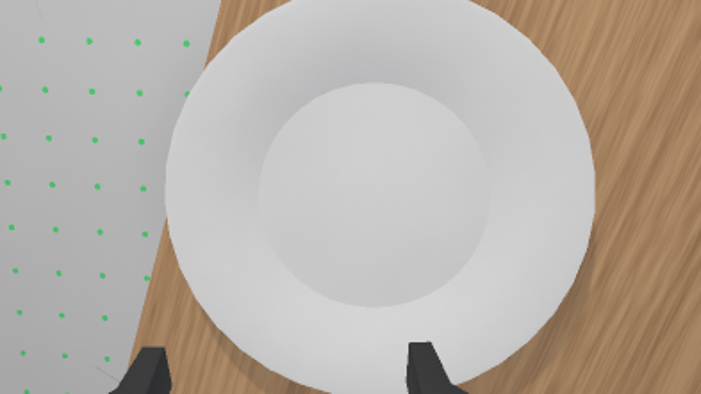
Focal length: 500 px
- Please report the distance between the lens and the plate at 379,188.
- approx. 9.5 in
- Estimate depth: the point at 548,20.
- approx. 8.9 in
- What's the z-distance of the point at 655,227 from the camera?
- approx. 9.7 in
